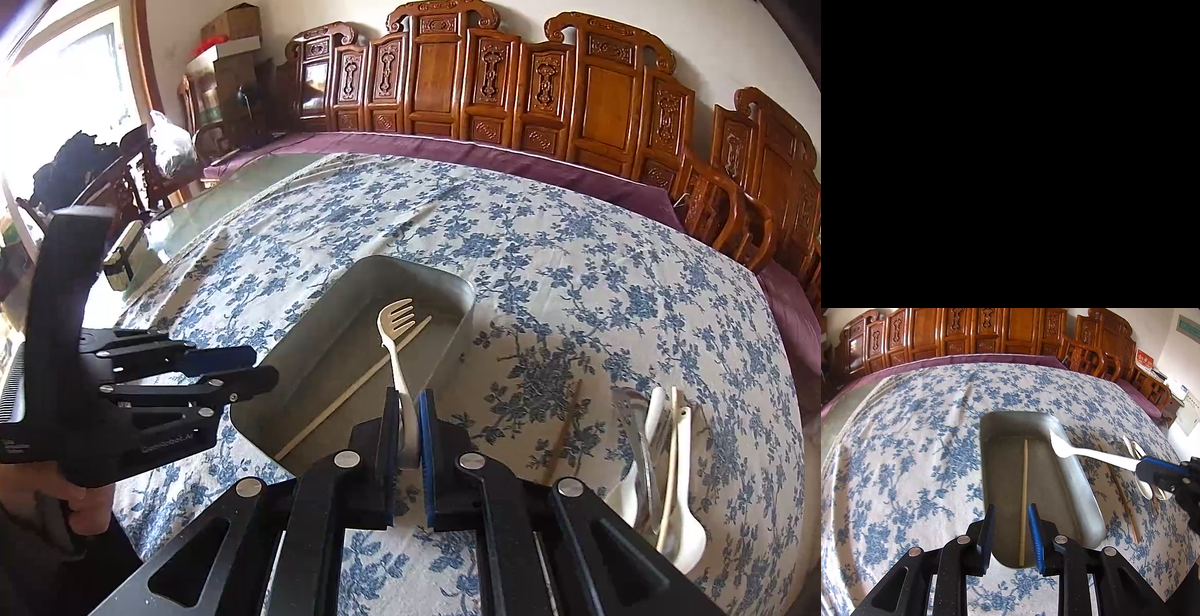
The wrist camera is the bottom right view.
(1) how far past pixel x=1069, y=546 is the fork @ x=1079, y=451, depth-wise
Report lengths in inches.
Solution: ~3.3 inches.
(2) What's the straight distance from the fork @ x=1079, y=451 over to pixel x=1069, y=546? Report lengths in inches.
Solution: ~4.2 inches.
(3) what depth is the pale chopstick @ x=1024, y=497 at
Report lengths in inches.
Solution: ~8.5 inches.
(4) From where this photo was taken, how far away is pixel x=982, y=393? Report lengths in inches.
Solution: ~14.8 inches.
(5) Looking at this photo, would you say pixel x=999, y=534 is nearer to the camera than pixel x=1035, y=458?
Solution: Yes.
(6) how far between the grey metal tray @ x=1086, y=483 and the pale chopstick @ x=1024, y=497
Report lengths in inches.
Solution: ~3.3 inches.
(7) What's the depth to the grey metal tray @ x=1086, y=483? Report lengths in inches.
Solution: ~6.9 inches.
(8) Is it pixel x=1017, y=552 or pixel x=1061, y=466 that's closer to the camera?
Solution: Pixel x=1017, y=552.
